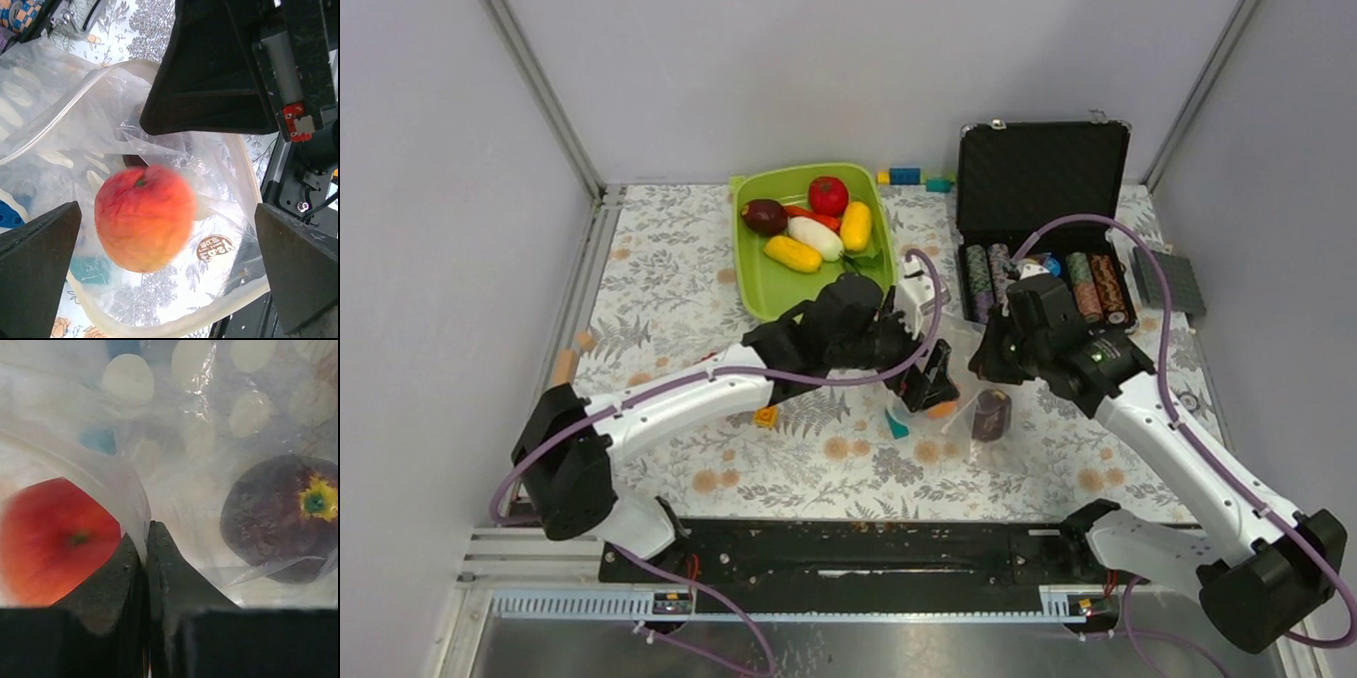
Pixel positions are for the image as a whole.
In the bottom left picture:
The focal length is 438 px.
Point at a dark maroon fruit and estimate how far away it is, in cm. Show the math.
Position in the image: (294, 517)
Edge pixels: (248, 471), (332, 555)
Apparent size = √((332 - 248)² + (555 - 471)²) = 119 px
True size ≈ 7.7 cm
Depth = focal length · true size / apparent size = 438 · 7.7 / 119 = 28.3 cm
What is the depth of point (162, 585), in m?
0.09
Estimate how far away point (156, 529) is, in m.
0.14
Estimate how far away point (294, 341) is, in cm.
26.9
